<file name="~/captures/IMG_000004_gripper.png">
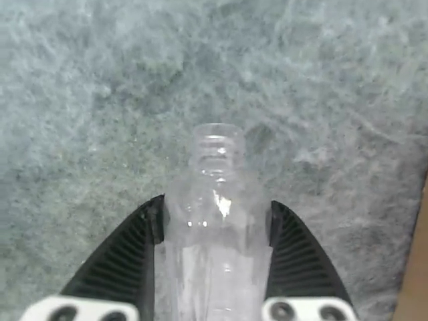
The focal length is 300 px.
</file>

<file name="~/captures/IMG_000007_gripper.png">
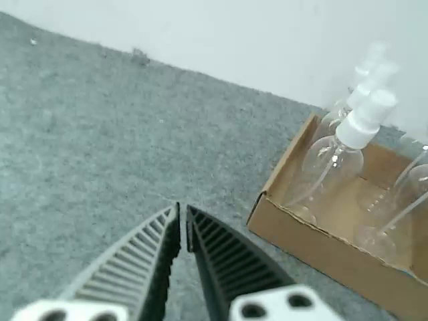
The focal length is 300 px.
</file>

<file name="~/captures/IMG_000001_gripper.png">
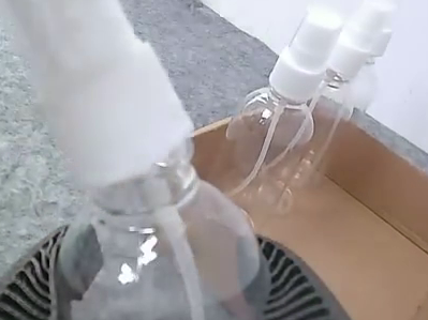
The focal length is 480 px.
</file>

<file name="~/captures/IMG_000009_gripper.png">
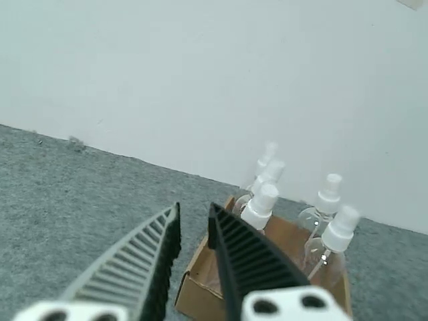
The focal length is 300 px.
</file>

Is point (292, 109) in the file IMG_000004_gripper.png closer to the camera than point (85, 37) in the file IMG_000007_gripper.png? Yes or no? yes
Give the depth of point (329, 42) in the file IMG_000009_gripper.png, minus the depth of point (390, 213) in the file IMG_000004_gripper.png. 31.3 cm
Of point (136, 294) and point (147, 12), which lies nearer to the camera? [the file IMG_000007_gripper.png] point (136, 294)
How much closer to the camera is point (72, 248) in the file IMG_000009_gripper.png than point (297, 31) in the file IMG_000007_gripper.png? 10.1 cm
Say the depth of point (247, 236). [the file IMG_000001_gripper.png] 10.7 cm
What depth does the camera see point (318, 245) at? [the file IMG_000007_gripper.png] 25.5 cm
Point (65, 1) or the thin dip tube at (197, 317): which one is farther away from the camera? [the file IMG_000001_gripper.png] the thin dip tube at (197, 317)
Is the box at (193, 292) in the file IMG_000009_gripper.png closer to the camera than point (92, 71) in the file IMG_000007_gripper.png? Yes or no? yes
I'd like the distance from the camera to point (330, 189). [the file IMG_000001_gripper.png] 39.8 cm
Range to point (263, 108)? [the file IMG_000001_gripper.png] 25.3 cm
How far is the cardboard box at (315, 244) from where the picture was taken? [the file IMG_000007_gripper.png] 25.5 cm
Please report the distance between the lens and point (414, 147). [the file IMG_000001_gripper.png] 50.4 cm
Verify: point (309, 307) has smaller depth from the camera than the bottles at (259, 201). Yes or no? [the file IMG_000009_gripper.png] yes
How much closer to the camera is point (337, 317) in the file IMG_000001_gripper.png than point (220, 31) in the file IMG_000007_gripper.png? 37.9 cm
